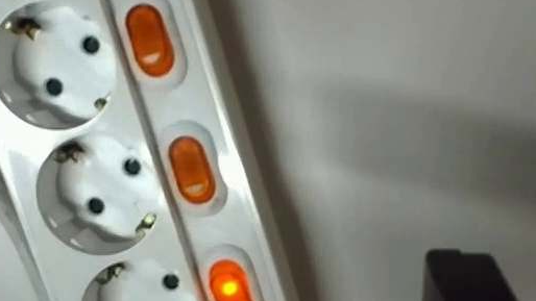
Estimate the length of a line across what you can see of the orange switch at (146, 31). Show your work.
Real size ≈ 2.2 cm
Opposite edges: (138, 5), (162, 76)
Size in the image = √((162 - 138)² + (76 - 5)²) = 75 px
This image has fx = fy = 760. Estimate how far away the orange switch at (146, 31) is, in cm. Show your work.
Distance from the camera = focal length × real size / size in the image = 760 × 2.2 / 75 = 22.3 cm
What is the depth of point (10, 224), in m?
0.279
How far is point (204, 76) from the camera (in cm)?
23.7
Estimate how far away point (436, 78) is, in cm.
27.0
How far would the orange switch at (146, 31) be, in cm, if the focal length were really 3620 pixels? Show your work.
Distance from the camera = focal length × real size / size in the image = 3620 × 2.2 / 75 = 106.2 cm
